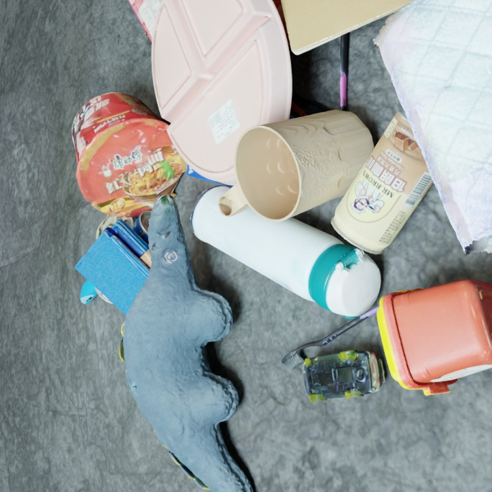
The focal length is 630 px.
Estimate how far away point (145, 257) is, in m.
0.790
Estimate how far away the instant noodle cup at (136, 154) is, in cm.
79.0
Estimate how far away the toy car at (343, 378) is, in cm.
57.8
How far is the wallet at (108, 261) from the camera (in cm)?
77.3
